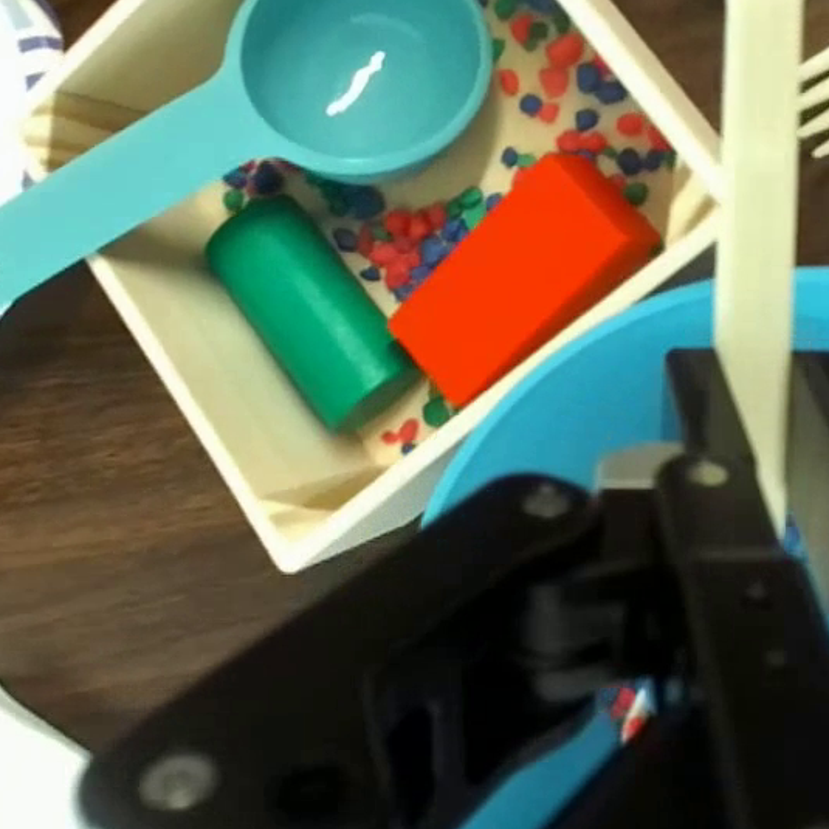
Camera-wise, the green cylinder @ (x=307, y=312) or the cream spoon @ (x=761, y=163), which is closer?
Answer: cream spoon
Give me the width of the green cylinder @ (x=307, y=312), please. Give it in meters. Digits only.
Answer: 0.029
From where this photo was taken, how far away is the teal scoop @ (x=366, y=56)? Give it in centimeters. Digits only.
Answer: 28.2
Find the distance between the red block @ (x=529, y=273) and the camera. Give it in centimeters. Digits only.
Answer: 26.2
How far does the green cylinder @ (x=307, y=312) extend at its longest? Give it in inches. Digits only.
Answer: 2.5
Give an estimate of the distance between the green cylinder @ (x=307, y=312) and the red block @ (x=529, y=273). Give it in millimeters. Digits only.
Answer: 63
